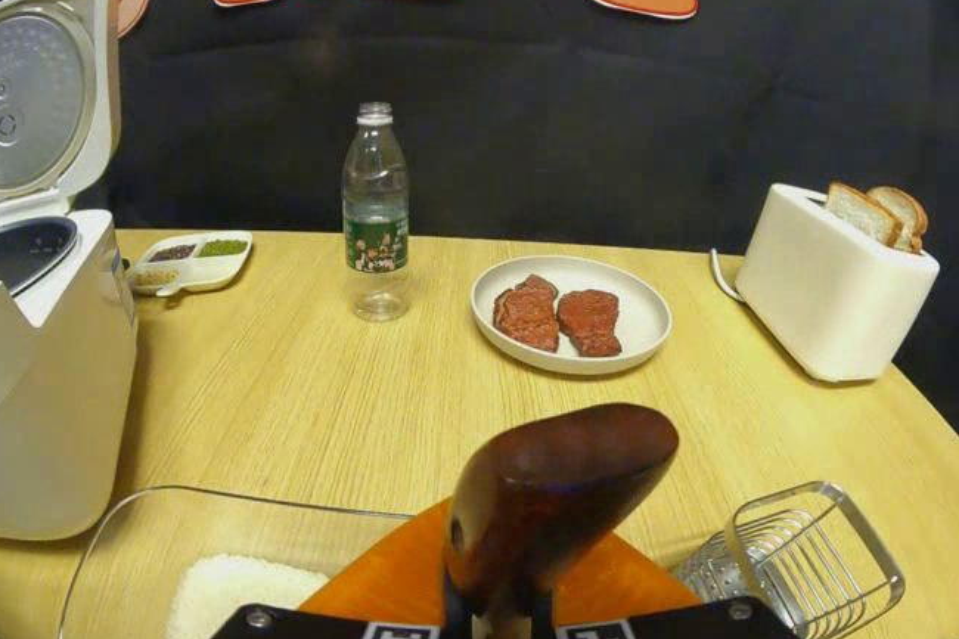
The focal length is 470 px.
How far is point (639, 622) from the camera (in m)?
0.065
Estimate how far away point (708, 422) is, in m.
0.325
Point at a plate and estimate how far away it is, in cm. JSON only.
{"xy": [577, 273], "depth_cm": 51.1}
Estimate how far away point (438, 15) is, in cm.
49.9
